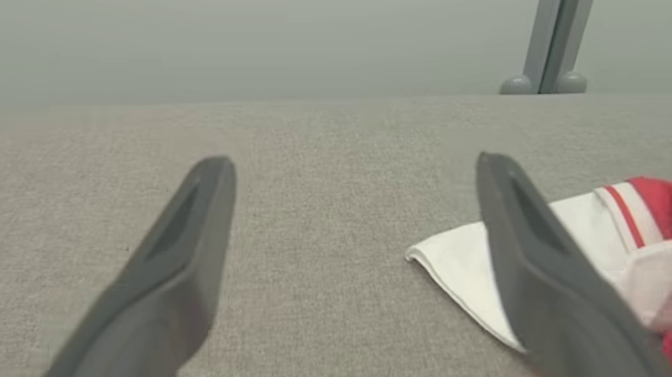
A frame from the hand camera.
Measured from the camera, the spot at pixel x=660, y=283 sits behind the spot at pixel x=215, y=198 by 13.1 cm.
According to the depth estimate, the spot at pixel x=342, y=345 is 24.8 cm from the camera.
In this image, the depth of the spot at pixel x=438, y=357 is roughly 24.4 cm.
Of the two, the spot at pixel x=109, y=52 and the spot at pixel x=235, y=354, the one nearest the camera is the spot at pixel x=235, y=354.
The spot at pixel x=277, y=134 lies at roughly 38.7 cm from the camera.
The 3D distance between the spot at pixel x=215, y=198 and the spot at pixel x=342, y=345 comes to 16.8 cm.
